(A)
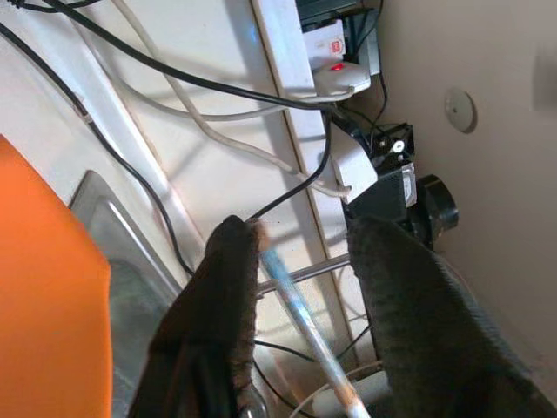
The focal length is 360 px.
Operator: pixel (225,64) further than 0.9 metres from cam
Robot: no
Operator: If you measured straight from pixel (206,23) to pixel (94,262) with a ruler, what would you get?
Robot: 0.284 metres
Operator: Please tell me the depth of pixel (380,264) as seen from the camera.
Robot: 0.081 metres
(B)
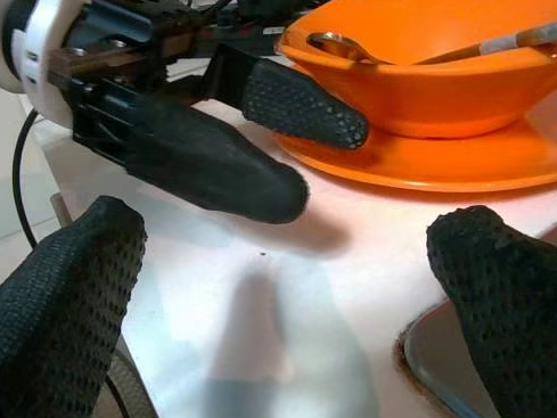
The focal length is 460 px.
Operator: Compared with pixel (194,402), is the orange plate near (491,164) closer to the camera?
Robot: no
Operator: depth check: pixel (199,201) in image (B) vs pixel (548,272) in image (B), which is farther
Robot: pixel (199,201) in image (B)
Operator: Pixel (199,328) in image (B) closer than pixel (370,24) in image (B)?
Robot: yes
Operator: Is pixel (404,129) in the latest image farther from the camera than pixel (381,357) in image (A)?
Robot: yes
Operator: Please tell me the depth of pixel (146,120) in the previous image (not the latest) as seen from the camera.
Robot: 0.397 metres
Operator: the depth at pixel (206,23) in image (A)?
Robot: 0.355 metres
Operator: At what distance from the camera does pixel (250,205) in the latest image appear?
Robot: 0.135 metres
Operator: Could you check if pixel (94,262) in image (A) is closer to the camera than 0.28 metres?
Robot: yes
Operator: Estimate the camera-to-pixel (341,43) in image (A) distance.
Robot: 0.420 metres
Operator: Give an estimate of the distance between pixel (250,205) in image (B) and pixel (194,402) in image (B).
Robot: 0.064 metres
